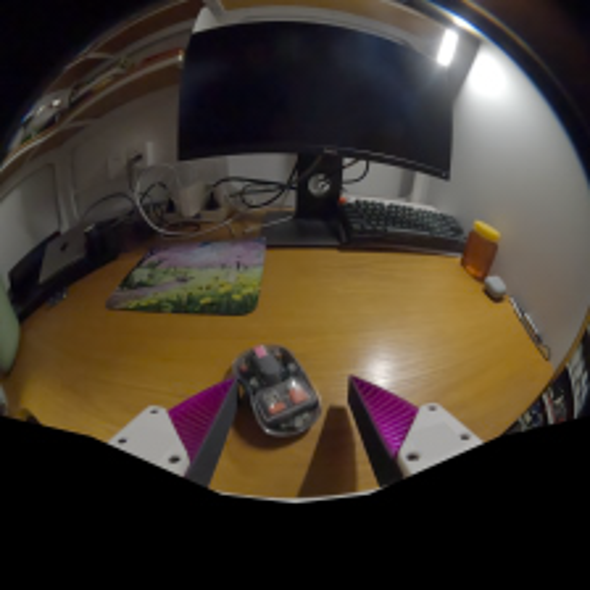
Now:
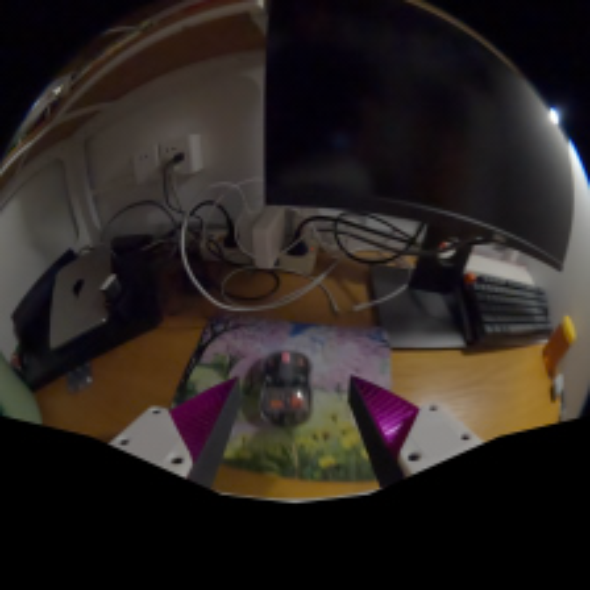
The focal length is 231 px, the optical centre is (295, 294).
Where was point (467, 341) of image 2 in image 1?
[342, 242]
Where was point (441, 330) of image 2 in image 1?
[315, 237]
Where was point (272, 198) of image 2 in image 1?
[183, 155]
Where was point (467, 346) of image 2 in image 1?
[342, 245]
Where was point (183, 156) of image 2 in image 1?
[141, 156]
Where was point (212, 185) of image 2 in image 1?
[160, 175]
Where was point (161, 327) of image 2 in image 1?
[119, 258]
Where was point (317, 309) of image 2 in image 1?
[221, 235]
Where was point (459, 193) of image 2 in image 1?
[285, 130]
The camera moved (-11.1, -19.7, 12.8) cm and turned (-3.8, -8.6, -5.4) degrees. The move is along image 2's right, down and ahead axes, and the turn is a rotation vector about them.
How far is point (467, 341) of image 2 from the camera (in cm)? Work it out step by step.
Same point in image 1: (342, 242)
Lens distortion: too large to triangulate
Depth by eye ~ 29.0 cm
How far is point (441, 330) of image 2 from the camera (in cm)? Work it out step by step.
Same point in image 1: (315, 237)
Lens distortion: too large to triangulate
Depth by eye ~ 31.2 cm
